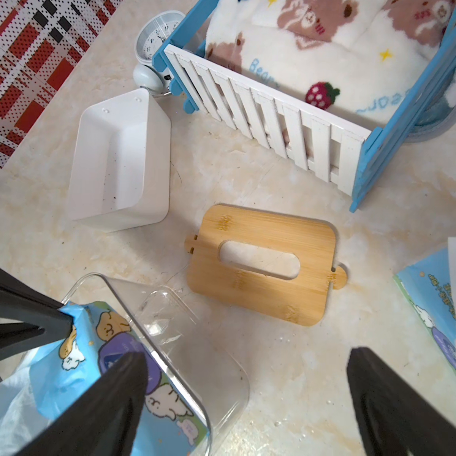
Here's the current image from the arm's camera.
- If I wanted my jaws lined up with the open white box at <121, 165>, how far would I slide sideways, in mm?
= left 208
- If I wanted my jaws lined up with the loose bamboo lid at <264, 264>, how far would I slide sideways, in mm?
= right 23
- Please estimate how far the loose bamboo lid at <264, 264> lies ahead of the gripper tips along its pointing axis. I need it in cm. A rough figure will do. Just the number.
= 20
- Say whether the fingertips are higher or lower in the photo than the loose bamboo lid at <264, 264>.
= lower
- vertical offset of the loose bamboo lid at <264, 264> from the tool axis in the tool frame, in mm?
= down 93
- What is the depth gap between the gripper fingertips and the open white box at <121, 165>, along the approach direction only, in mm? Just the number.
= 357
